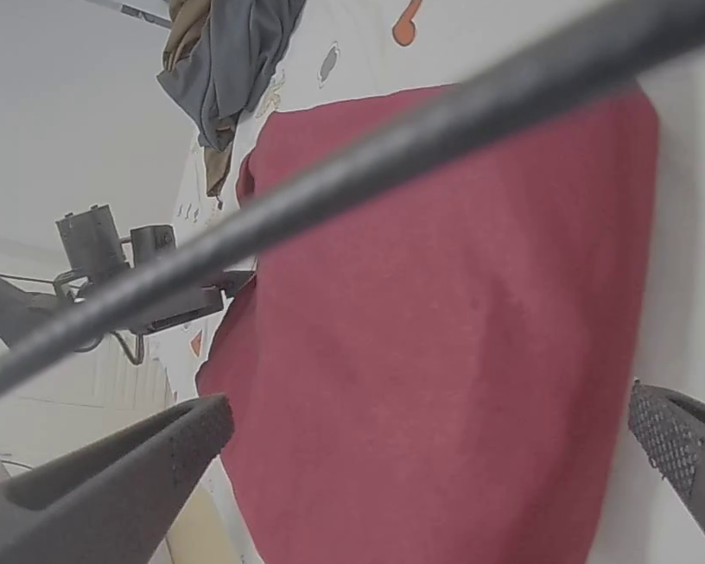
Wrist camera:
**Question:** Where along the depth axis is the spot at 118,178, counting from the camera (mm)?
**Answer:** 3055

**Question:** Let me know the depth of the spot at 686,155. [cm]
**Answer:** 12

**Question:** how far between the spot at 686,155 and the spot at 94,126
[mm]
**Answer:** 3583

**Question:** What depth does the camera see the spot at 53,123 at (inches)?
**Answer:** 110

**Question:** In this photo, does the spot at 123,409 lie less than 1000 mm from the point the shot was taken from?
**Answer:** No.

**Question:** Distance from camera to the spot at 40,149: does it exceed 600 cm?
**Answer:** No.

